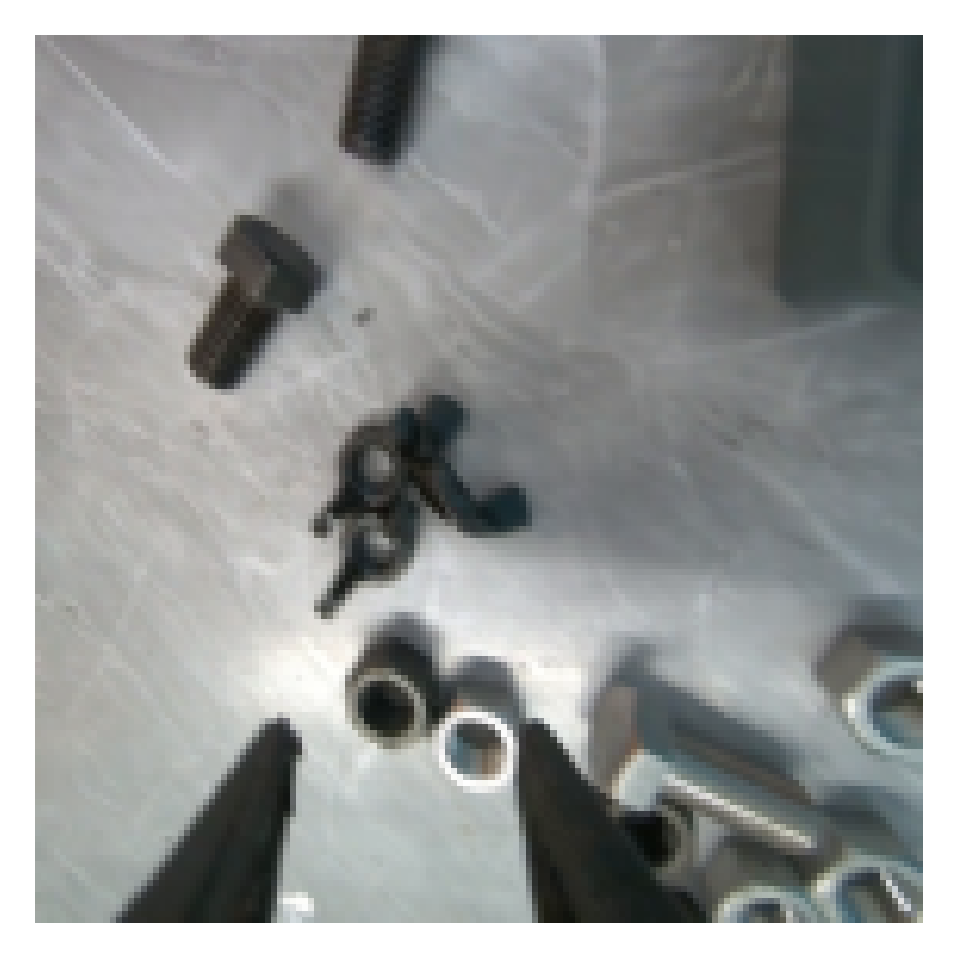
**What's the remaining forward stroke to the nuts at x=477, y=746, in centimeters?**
3.1

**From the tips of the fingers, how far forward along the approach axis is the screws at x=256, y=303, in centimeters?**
6.6

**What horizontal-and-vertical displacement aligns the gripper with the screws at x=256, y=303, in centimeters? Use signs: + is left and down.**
3.5, -6.6

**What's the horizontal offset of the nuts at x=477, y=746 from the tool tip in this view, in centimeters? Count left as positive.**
-2.2

